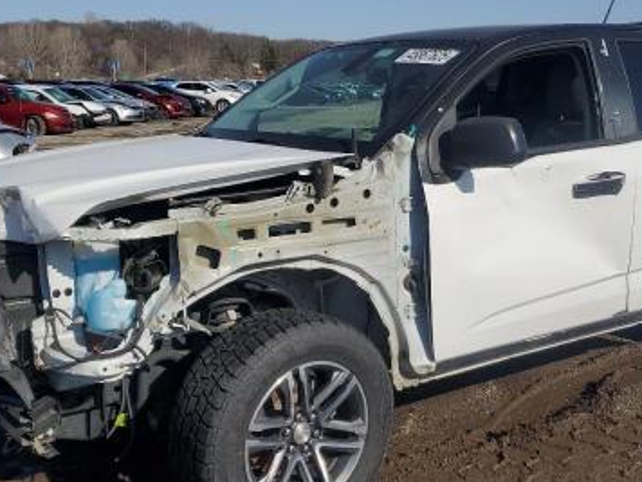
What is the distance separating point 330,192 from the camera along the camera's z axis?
3.68 m

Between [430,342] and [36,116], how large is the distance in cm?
2701

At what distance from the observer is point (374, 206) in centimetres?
379

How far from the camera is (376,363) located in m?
3.70

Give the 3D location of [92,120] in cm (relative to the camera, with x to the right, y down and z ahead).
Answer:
(-775, -412, 3341)

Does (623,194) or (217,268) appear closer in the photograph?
(217,268)

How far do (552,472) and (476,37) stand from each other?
2043 millimetres

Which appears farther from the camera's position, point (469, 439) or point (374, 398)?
point (469, 439)

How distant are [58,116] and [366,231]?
2731cm

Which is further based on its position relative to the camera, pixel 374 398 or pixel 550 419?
pixel 550 419

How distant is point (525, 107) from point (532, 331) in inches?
46.0

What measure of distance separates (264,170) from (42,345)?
1.01 meters

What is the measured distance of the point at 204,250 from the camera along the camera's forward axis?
3.45 meters

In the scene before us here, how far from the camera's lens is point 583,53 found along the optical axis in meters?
4.55

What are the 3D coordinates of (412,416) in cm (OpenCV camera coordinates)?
(48, 92, 493)

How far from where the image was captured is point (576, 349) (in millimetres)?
5884

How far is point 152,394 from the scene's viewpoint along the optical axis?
11.8 ft

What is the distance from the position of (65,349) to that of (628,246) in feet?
8.74

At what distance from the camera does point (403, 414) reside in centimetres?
497

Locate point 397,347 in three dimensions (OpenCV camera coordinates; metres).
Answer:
(0.32, 0.45, 3.95)

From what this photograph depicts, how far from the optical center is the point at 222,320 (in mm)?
3734
